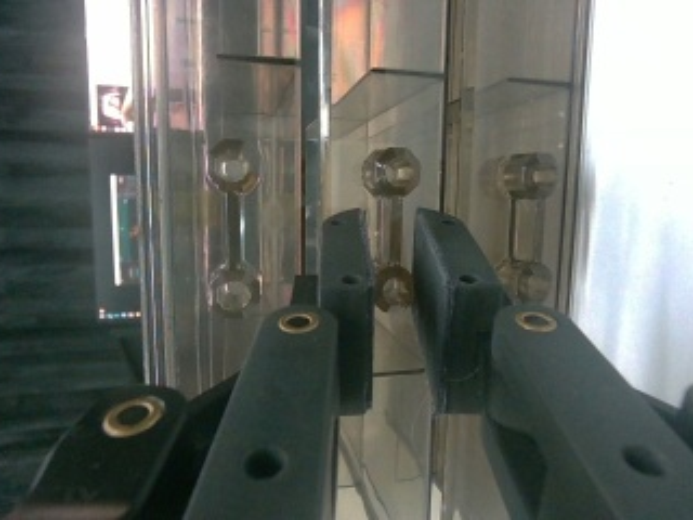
point 689,319 distance from lens = 9.4 cm.
sensor-to-point 29,423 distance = 221.5 cm.
point 674,222 z distance from camera = 9.6 cm.
range to point 53,352 = 220.9 cm.
